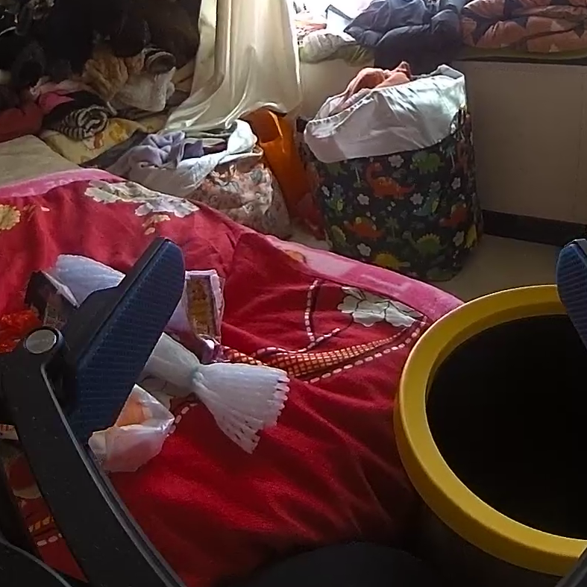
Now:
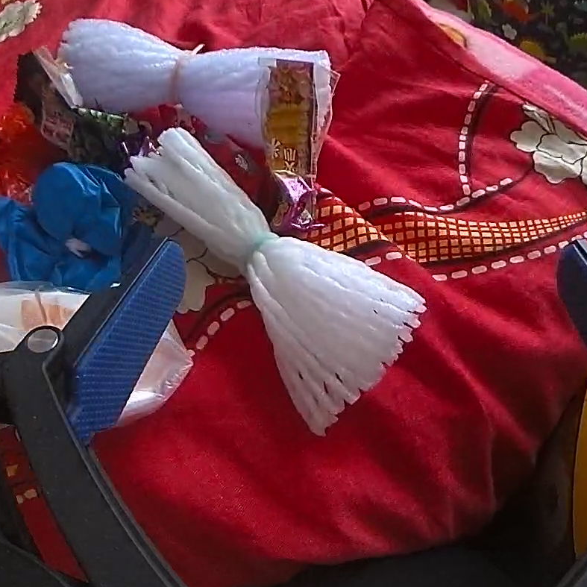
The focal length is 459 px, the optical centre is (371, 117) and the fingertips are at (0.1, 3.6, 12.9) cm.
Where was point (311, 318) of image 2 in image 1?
[233, 393]
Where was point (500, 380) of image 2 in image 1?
[353, 429]
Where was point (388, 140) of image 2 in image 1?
[261, 323]
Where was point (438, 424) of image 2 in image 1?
[321, 453]
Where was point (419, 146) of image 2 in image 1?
[281, 322]
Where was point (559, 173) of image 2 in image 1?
[370, 320]
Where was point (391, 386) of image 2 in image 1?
[285, 434]
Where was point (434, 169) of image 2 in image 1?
[291, 333]
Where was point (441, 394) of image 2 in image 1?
[317, 437]
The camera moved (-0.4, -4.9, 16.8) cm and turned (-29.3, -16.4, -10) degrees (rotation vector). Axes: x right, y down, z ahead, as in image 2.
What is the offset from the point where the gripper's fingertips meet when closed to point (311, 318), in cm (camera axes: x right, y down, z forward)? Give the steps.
In image 1: (233, 393)
Lens distortion: too large to triangulate
Estimated depth ≈ 14.5 cm
Right of the camera ≈ -2.1 cm
Down from the camera ≈ 6.9 cm
Offset = (right, down, depth) - fingertips = (-2.1, 6.9, 14.5) - (0.1, 3.6, 12.9) = (-2.2, 3.3, 1.6) cm
Between the fingers? no
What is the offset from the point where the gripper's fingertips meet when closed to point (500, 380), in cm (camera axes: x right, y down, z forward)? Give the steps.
In image 1: (353, 429)
Lens distortion: too large to triangulate
Estimated depth ≈ 16.4 cm
Right of the camera ≈ 5.4 cm
Down from the camera ≈ 11.1 cm
Offset = (right, down, depth) - fingertips = (5.4, 11.1, 16.4) - (0.1, 3.6, 12.9) = (5.3, 7.5, 3.5) cm
Between the fingers? no
